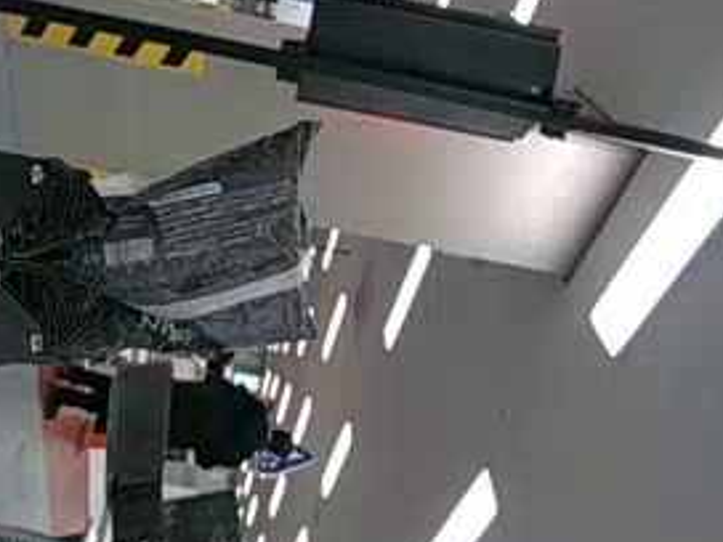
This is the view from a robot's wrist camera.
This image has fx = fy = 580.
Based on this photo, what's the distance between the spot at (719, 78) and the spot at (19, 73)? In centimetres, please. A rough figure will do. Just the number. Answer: 274
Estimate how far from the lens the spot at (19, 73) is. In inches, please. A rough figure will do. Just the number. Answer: 86
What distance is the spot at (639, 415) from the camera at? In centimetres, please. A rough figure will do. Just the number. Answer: 236
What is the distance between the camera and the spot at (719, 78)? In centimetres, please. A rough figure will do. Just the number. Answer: 231
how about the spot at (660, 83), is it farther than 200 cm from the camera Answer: Yes
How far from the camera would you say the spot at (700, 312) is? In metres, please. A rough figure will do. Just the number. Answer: 2.18
